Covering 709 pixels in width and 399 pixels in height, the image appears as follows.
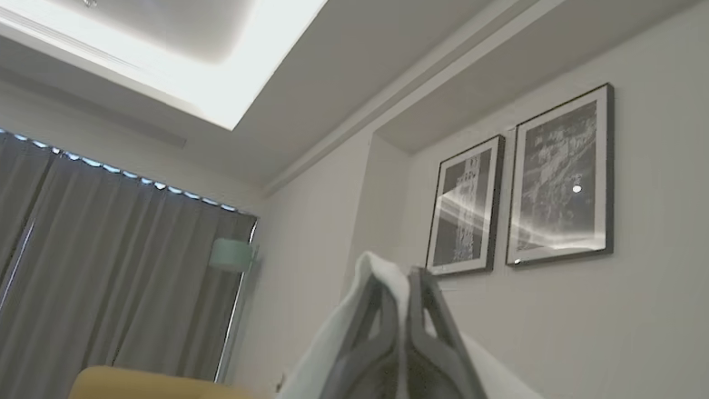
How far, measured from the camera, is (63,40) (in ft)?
9.568

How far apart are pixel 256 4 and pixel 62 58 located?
143.5 centimetres

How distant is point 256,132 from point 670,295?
2.736 meters

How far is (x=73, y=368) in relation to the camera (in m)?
3.188

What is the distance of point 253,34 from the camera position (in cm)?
247.6

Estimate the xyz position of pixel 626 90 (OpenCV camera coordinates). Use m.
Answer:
(0.934, -0.378, 1.469)

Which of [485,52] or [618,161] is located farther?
[485,52]

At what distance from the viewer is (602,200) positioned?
1357 mm

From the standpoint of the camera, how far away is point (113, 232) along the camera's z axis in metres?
3.562

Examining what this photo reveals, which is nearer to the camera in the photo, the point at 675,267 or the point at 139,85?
the point at 675,267

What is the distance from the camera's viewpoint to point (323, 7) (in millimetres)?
2093

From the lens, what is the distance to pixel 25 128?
11.313ft

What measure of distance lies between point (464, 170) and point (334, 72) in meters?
0.912

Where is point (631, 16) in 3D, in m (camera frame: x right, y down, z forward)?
(0.948, -0.630, 1.479)

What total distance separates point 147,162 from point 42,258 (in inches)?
40.55

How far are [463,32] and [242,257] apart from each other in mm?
2338

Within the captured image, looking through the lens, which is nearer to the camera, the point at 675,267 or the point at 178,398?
the point at 675,267

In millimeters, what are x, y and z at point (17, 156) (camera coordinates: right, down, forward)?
(-2414, -299, 3400)

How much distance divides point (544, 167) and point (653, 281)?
622 mm

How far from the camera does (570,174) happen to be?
1514 mm

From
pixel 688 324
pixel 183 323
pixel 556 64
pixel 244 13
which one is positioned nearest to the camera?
pixel 688 324

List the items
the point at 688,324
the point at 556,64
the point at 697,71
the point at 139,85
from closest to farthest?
the point at 688,324, the point at 697,71, the point at 556,64, the point at 139,85

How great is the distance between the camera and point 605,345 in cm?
118.0
